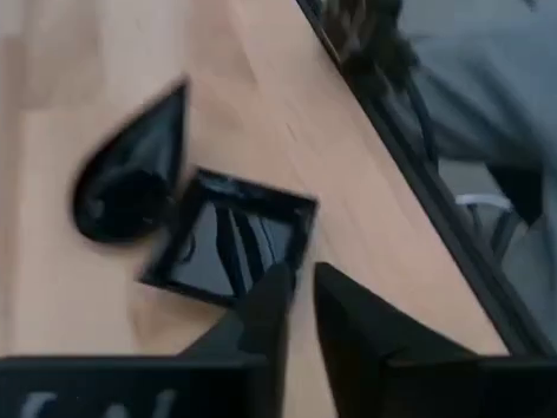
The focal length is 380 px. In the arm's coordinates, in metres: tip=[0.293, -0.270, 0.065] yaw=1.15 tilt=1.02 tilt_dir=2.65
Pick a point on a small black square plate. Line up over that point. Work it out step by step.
Small black square plate: pixel (240, 226)
Going straight down, the gripper lands at: (275, 360)
Error right in the image: about -0.018 m
Error up in the image: about 0.061 m
Image right, in the arm's axes = (cos(yaw), sin(yaw)) = (cos(1.15), sin(1.15)) = (0.408, 0.913)
Image up, in the arm's axes = (-sin(yaw), cos(yaw)) = (-0.913, 0.408)
Move = error right * image right + error up * image up = -0.018 * (0.408, 0.913) + 0.061 * (-0.913, 0.408) = (-0.063, 0.008) m
Goal = tip + move = (0.293, -0.270) + (-0.063, 0.008) = (0.230, -0.262) m
Length of the move = sqrt((-0.063)^2 + 0.008^2) = 0.064 m
Already lined up (within 0.02 m)? 0.064 >= 0.02, so no
